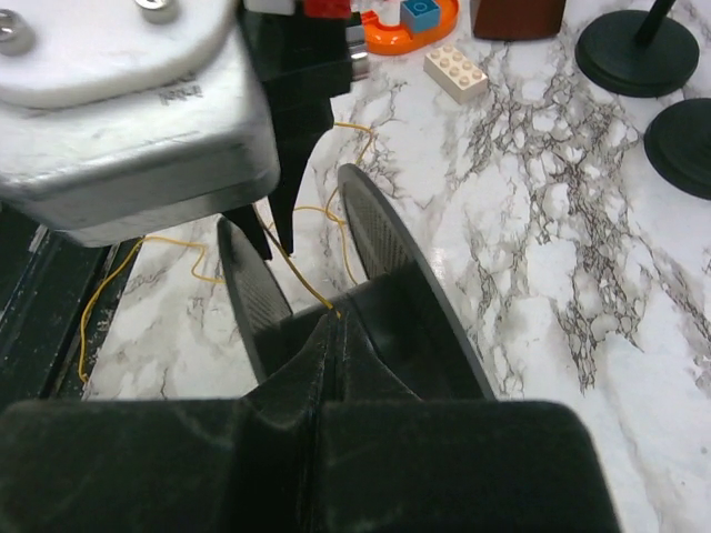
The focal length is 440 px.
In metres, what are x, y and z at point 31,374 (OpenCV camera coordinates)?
(-0.266, 0.086, 0.350)

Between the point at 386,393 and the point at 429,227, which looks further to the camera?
the point at 429,227

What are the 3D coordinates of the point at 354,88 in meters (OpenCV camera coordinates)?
(-0.004, -0.192, 0.462)

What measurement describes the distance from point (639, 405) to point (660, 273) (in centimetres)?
11.2

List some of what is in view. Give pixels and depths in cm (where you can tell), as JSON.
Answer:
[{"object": "cream brick", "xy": [456, 72], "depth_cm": 43.0}, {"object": "cable", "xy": [301, 279]}]

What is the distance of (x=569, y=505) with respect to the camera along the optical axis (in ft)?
0.10

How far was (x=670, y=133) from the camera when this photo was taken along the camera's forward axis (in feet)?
1.28

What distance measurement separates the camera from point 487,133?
1.387 feet

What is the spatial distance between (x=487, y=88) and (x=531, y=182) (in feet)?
0.41

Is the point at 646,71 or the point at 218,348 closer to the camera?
the point at 218,348

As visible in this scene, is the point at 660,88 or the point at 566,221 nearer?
the point at 566,221

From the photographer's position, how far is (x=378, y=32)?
0.47 m

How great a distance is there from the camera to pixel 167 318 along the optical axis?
1.188ft

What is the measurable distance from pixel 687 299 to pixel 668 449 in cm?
11.8

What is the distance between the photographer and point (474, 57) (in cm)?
47.0

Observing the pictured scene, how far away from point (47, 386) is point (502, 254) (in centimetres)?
38.7

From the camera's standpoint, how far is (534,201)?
386 millimetres

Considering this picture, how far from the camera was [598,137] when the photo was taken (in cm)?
41.2
